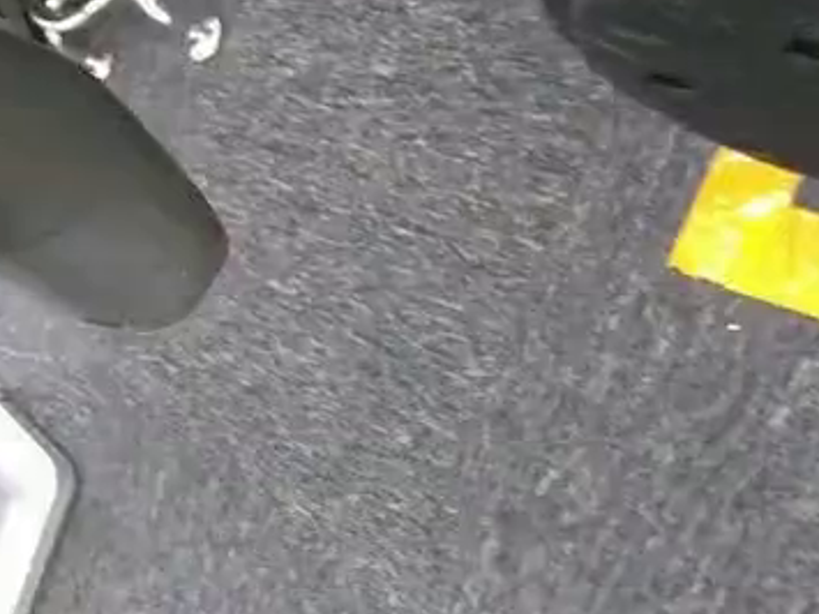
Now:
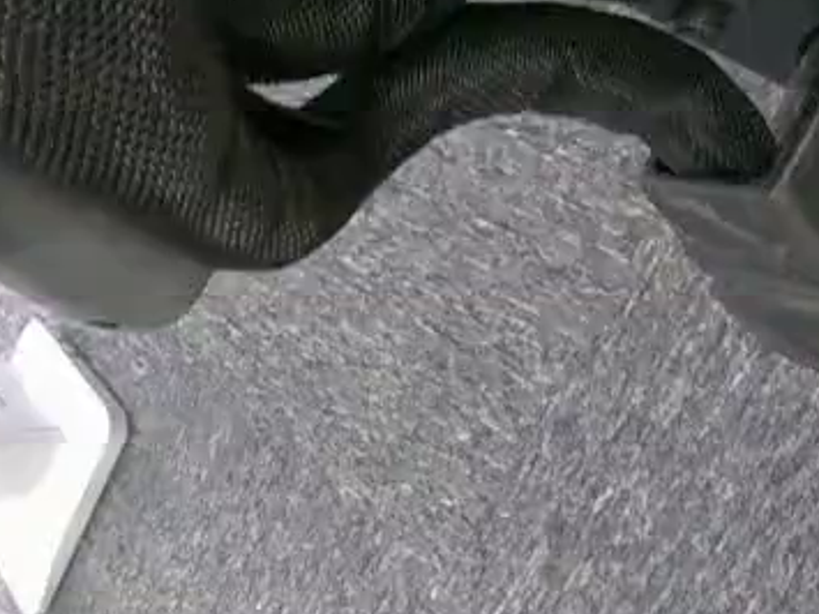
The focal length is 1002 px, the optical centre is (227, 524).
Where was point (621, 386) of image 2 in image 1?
[552, 369]
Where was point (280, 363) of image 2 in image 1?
[218, 393]
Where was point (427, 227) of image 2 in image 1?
[350, 242]
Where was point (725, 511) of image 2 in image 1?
[667, 476]
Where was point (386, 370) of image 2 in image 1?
[322, 386]
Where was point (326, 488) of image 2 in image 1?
[275, 509]
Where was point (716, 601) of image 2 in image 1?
[669, 567]
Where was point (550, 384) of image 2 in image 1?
[483, 376]
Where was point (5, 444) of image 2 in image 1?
out of view
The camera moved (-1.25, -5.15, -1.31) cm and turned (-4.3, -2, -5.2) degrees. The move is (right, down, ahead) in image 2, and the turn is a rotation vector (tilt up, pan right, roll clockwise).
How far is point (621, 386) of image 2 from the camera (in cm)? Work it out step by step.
Match in image 1: (552, 369)
Lens distortion: small
Without the rotation = (552, 369) rotated by (4.3, 2, 5.2) degrees = (612, 321)
Disparity in y = 321 − 386 = -65 px
Pixels from centre = 321 − 524 = -203 px
Depth = (focal length × move down − pixels from centre × move ahead) / disparity = (1002 × (-5.15) − (-203) × (-1.31)) / (-65) = (-5160.3 − 265.93) / (-65) = -5426.23 / (-65) = 83.5 cm
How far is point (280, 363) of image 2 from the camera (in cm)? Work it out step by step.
Match in image 1: (218, 393)
Lens distortion: small
Without the rotation = (218, 393) rotated by (4.3, 2, 5.2) degrees = (269, 317)
Disparity in y = 317 − 363 = -46 px
Pixels from centre = 317 − 524 = -207 px
Depth = (focal length × move down − pixels from centre × move ahead) / disparity = (1002 × (-5.15) − (-207) × (-1.31)) / (-46) = (-5160.3 − 271.17) / (-46) = -5431.47 / (-46) = 118.1 cm
